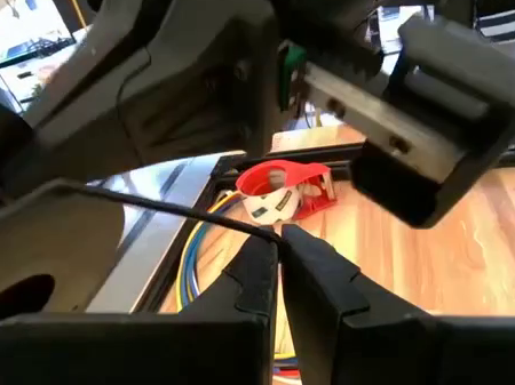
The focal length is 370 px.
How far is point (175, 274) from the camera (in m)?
0.493
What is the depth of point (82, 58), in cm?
10.3
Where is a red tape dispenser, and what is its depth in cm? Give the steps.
Pixel: (285, 189)
Edge pixels: (244, 198), (331, 180)
Apparent size = √((331 - 244)² + (198 - 180)²) = 89 px
Actual size ≈ 11.9 cm
Distance = focal length · actual size / apparent size = 370 · 11.9 / 89 = 49.5 cm
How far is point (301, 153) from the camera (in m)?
0.624
